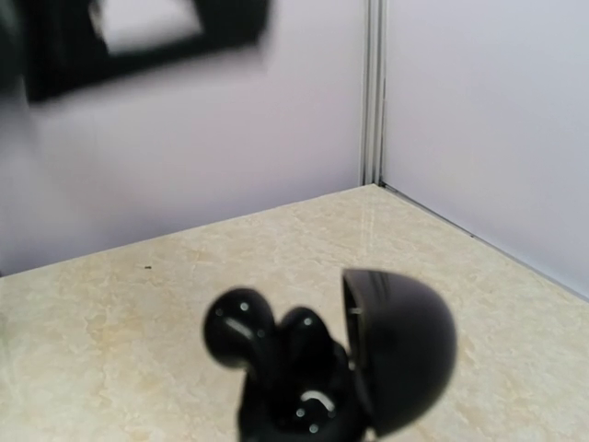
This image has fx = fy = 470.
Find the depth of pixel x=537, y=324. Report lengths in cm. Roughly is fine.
53 centimetres.
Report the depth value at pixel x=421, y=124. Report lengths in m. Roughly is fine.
0.84 metres.
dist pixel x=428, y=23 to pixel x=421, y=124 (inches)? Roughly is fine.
7 inches.
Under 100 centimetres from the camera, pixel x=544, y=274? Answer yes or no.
Yes.
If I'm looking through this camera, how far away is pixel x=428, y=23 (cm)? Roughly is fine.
75 centimetres.
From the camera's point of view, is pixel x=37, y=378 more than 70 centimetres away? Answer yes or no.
No.
